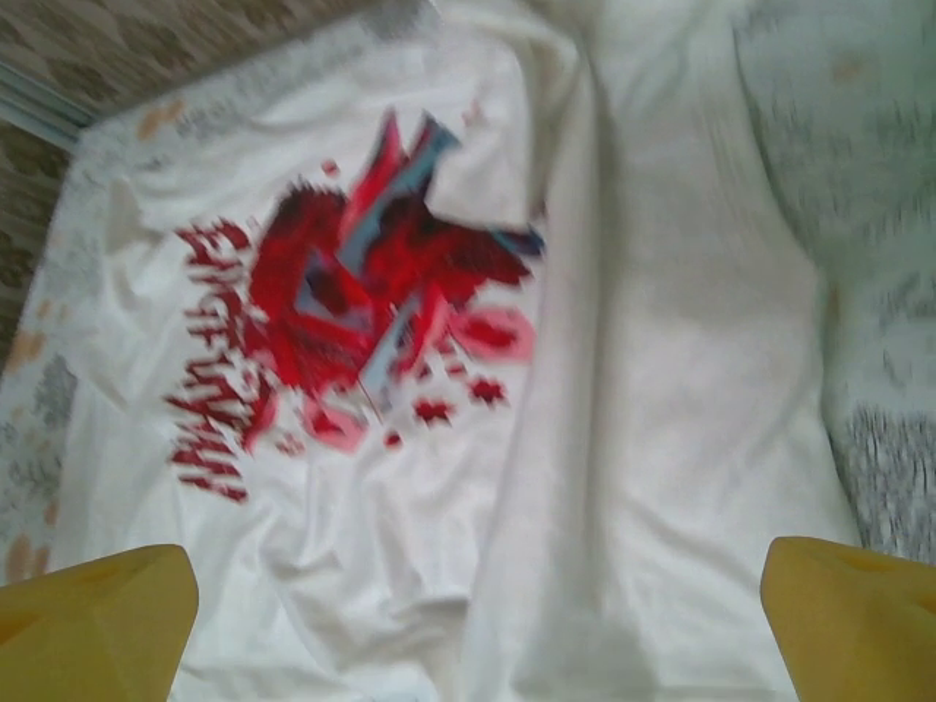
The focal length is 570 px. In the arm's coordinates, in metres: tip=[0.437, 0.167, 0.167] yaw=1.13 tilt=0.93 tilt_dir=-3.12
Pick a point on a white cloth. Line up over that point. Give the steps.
White cloth: pixel (557, 549)
Where the gripper would land: (680, 561)
Error right in the picture ≈ -0.040 m
Error up in the picture ≈ 0.005 m
Picture right, in the arm's axes = (cos(yaw), sin(yaw)) = (cos(1.13), sin(1.13)) = (0.427, 0.904)
Picture up, in the arm's axes = (-sin(yaw), cos(yaw)) = (-0.904, 0.427)
Move = error right * picture right + error up * picture up = -0.040 * (0.427, 0.904) + 0.005 * (-0.904, 0.427) = (-0.022, -0.034) m
Goal = tip + move = (0.437, 0.167) + (-0.022, -0.034) = (0.415, 0.133) m
Distance to move = sqrt((-0.022)^2 + (-0.034)^2) = 0.040 m
Lined up before moving (within 0.02 m)? 0.040 >= 0.02, so no
